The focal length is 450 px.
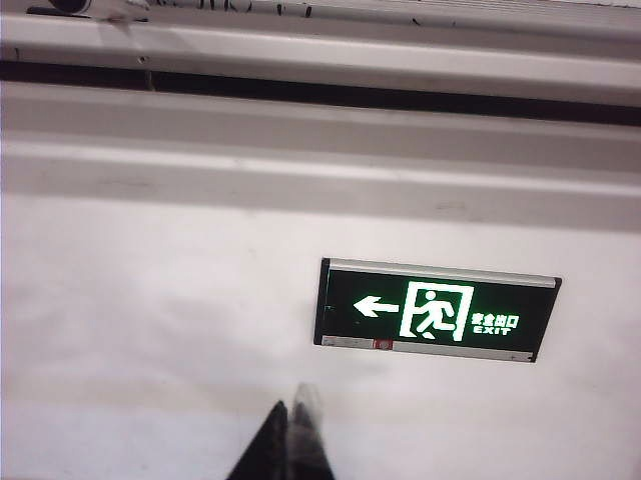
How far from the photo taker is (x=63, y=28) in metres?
0.232

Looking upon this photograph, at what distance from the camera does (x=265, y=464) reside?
0.265 ft

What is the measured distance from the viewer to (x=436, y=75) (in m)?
0.245

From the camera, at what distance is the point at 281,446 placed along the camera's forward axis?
0.086 m

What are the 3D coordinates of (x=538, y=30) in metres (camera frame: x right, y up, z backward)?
(0.129, 0.128, -0.280)

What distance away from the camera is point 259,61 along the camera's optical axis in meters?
0.239

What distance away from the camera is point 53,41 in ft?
0.766

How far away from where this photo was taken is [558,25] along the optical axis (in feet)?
0.921

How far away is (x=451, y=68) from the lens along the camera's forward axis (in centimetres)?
24.0

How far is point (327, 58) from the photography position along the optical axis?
0.774ft
